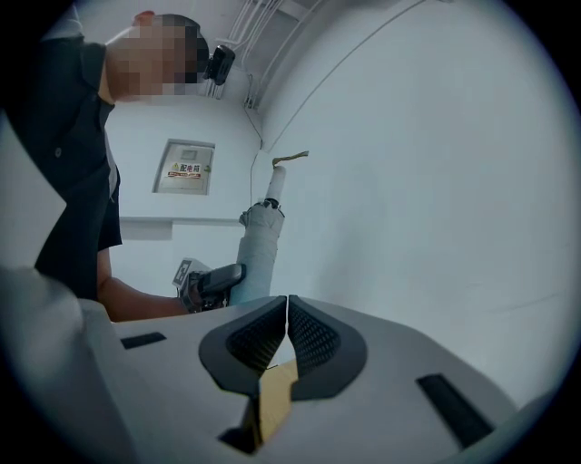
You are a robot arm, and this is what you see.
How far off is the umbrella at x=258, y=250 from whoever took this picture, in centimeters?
21.2

